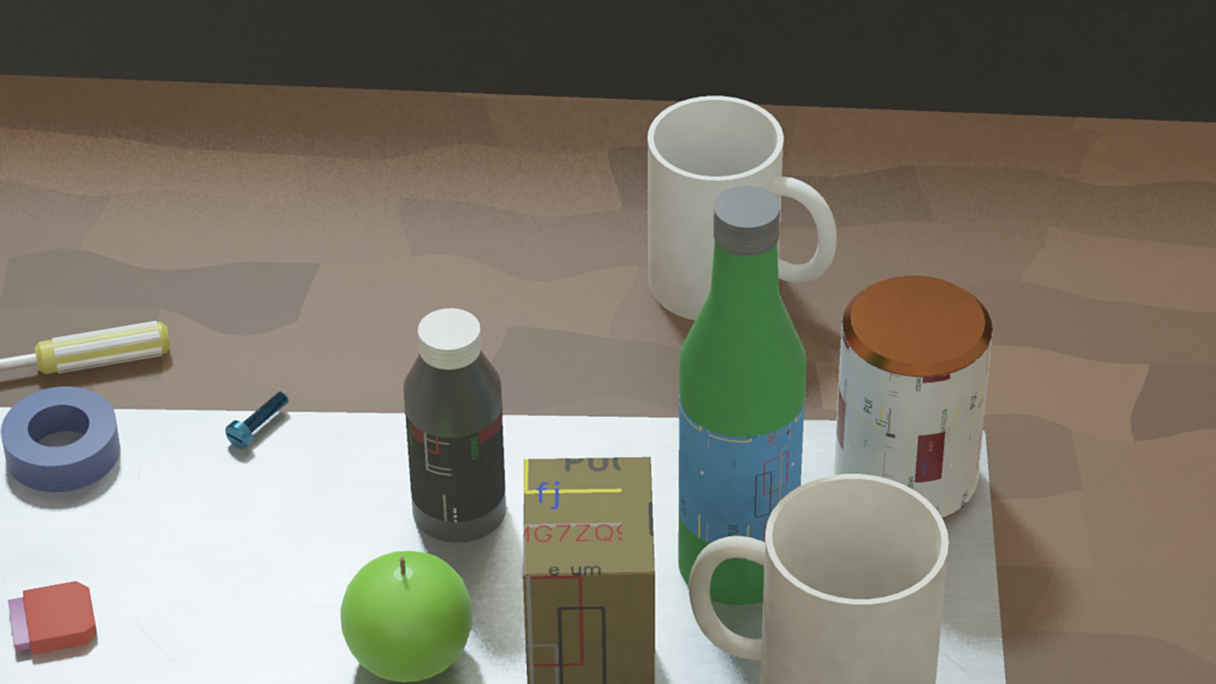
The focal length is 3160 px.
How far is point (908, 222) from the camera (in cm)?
178.5
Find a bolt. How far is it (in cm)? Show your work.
Position in the image: (246, 427)
Opposite edges: (229, 442), (286, 395)
Span in pixels = sqrt((286 - 229)**2 + (442 - 395)**2) = 74 px
Actual span ~ 4.0 cm
Distance = focal length * actual span / span in pixels = 3160 * 4.0 / 74 = 170.8 cm
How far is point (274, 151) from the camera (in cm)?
183.8
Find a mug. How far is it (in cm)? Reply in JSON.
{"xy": [691, 197], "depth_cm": 166.8}
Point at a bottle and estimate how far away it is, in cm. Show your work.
Position in the image: (454, 431)
Opposite edges: (406, 427), (503, 423)
Span in pixels = sqrt((503 - 406)**2 + (427 - 423)**2) = 97 px
Actual span ~ 4.8 cm
Distance = focal length * actual span / span in pixels = 3160 * 4.8 / 97 = 156.4 cm
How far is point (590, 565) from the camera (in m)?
1.41
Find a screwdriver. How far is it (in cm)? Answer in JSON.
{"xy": [95, 349], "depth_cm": 168.9}
